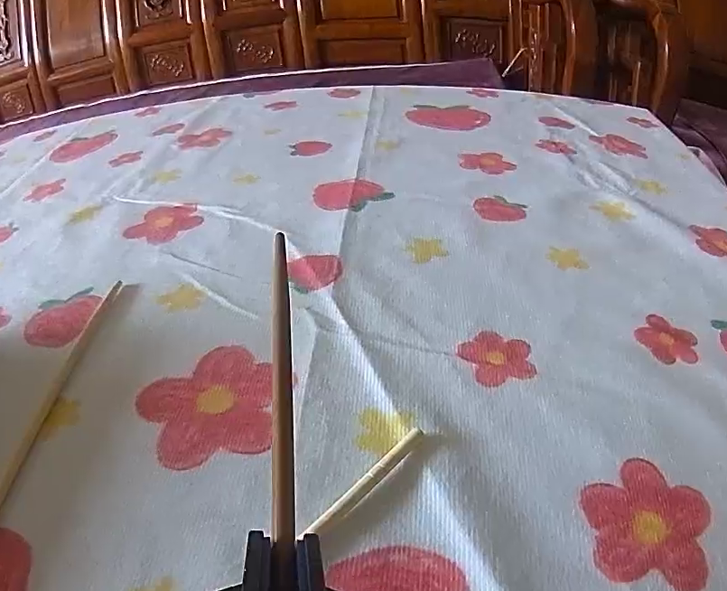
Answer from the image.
Query: Which one is less deep in the scene, the spot at column 284, row 494 or the spot at column 584, row 403?
(A) the spot at column 584, row 403 (B) the spot at column 284, row 494
Result: (B)
Query: Which is nearest the camera out of the spot at column 528, row 478 and the spot at column 510, row 237?
(A) the spot at column 510, row 237 (B) the spot at column 528, row 478
Result: (B)
Query: I want the one farther from the camera, the spot at column 182, row 44 or the spot at column 22, row 517.
(A) the spot at column 182, row 44 (B) the spot at column 22, row 517
Result: (A)
Query: Let me know the depth of the spot at column 563, row 428.
(A) 0.141 m (B) 0.206 m
Result: (B)
